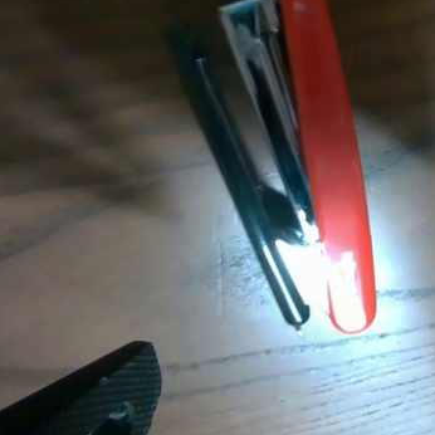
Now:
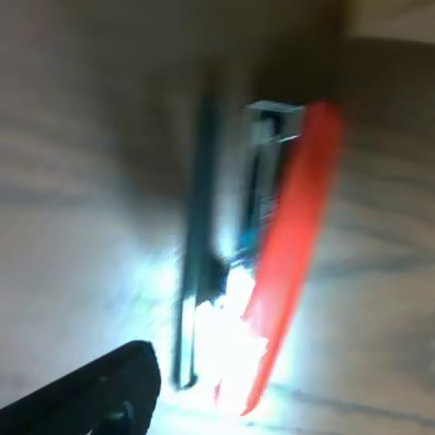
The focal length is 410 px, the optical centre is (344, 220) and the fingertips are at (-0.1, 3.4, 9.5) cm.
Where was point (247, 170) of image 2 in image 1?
[254, 90]
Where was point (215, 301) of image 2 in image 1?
[295, 233]
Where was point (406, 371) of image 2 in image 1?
out of view
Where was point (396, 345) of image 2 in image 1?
out of view
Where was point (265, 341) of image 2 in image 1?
[350, 254]
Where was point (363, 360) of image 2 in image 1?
out of view
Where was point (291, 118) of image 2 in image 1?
[266, 6]
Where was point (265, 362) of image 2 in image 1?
[362, 273]
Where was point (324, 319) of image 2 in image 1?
[410, 206]
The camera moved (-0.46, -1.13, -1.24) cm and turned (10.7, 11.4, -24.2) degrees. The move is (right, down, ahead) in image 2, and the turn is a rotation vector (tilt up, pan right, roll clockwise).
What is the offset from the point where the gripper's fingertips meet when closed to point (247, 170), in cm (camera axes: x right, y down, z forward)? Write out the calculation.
Match in image 1: (254, 90)
Lens distortion: small
With the camera's turn undone = (254, 90) rotated by (-10.7, -11.4, 24.2) degrees = (220, 122)
Disparity in y = 122 - 170 = -48 px
Pixels from centre = 122 - 220 = -98 px
Depth = (focal length * move down - pixels from centre * move ahead) / disparity = (410 * (-1.13) - (-98) * (-1.24)) / (-48) = (-463.3 - 121.52) / (-48) = -584.82 / (-48) = 12.2 cm
Right of the camera = (x - centre x) * depth / focal length = (247 - 344) * 12.2 / 410 = -2.9 cm
Down from the camera = (y - centre y) * depth / focal length = (170 - 220) * 12.2 / 410 = -1.5 cm
Offset = (right, down, depth) - fingertips = (-2.9, -1.5, 12.2) - (-0.1, 3.4, 9.5) = (-2.8, -4.9, 2.7) cm
Between the fingers? no
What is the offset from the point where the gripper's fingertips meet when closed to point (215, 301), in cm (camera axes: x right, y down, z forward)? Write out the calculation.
Match in image 1: (295, 233)
Lens distortion: small
With the camera's turn undone = (295, 233) rotated by (-10.7, -11.4, 24.2) degrees = (192, 271)
Disparity in y = 271 - 301 = -30 px
Pixels from centre = 271 - 220 = 51 px
Depth = (focal length * move down - pixels from centre * move ahead) / disparity = (410 * (-1.13) - 51 * (-1.24)) / (-30) = (-463.3 - (-63.24)) / (-30) = -400.06 / (-30) = 13.3 cm
Right of the camera = (x - centre x) * depth / focal length = (215 - 344) * 13.3 / 410 = -4.2 cm
Down from the camera = (y - centre y) * depth / focal length = (301 - 220) * 13.3 / 410 = 2.6 cm
Offset = (right, down, depth) - fingertips = (-4.2, 2.6, 13.3) - (-0.1, 3.4, 9.5) = (-4.1, -0.8, 3.8) cm
Between the fingers? no
